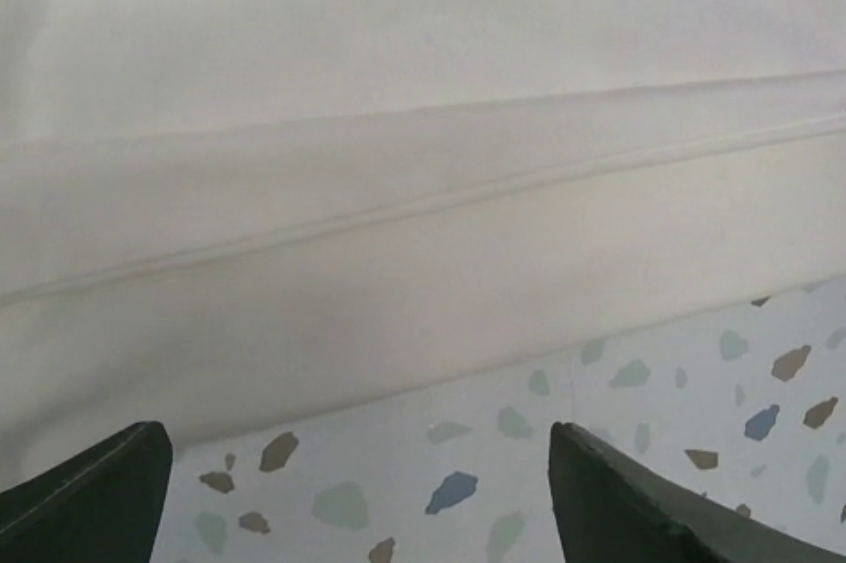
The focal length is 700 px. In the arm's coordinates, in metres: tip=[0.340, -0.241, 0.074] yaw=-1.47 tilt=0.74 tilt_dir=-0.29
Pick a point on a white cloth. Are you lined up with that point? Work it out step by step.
White cloth: at (101, 101)
Spot straight below the gripper: (295, 373)
Gap right in the image ≈ -0.049 m
Gap up in the image ≈ 0.073 m
Image right, in the arm's axes = (cos(yaw), sin(yaw)) = (cos(-1.47), sin(-1.47)) = (0.101, -0.995)
Image up, in the arm's axes = (-sin(yaw), cos(yaw)) = (0.995, 0.101)
Move = gap right × image right + gap up × image up = -0.049 × (0.101, -0.995) + 0.073 × (0.995, 0.101) = (0.068, 0.056) m
New position = tip + move = (0.340, -0.241) + (0.068, 0.056) = (0.408, -0.185) m
Distance to move = √(0.068² + 0.056²) = 0.088 m
Lined up (within 0.02 m)? 0.088 ≥ 0.02, so no
